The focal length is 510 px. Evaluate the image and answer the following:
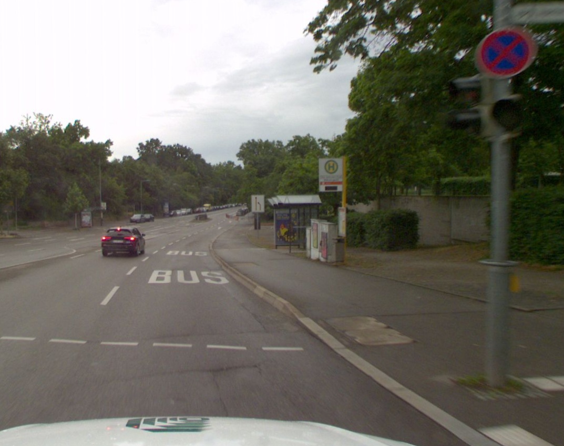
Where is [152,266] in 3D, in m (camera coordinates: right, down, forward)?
(-4.76, 1.58, 17.79)

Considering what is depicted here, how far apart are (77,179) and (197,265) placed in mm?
60068

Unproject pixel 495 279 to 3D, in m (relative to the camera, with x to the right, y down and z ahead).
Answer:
(4.32, 1.19, 12.35)

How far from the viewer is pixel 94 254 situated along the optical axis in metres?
22.8

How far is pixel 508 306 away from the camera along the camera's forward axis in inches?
352

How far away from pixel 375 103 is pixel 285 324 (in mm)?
13870

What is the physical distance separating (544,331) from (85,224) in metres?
66.4

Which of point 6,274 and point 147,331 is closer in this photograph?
point 147,331

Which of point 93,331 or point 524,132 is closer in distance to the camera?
point 93,331

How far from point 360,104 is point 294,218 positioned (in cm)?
863

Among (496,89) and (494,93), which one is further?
(496,89)

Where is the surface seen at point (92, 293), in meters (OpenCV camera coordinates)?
(-4.10, 1.51, 10.34)

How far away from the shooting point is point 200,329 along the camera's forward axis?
287 inches

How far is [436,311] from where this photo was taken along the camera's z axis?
8616 mm

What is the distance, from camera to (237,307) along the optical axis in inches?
364

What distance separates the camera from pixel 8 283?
1137cm

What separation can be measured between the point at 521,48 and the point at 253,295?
7161 mm

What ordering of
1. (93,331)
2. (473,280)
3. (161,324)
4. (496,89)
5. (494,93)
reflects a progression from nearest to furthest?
1. (93,331)
2. (161,324)
3. (473,280)
4. (494,93)
5. (496,89)

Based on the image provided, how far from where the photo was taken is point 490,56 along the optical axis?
4.99 m

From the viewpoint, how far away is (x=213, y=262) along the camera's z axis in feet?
69.3

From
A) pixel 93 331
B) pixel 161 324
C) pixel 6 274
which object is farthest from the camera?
pixel 6 274

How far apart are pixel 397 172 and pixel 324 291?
13.1 metres

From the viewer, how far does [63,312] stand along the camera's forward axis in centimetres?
807
